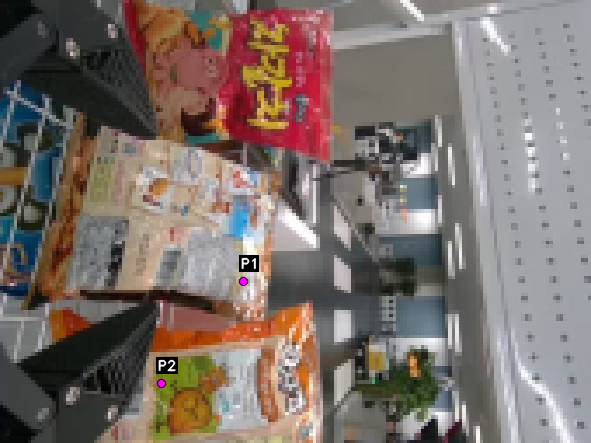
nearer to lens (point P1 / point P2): Point P2
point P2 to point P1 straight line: 11.2 centimetres
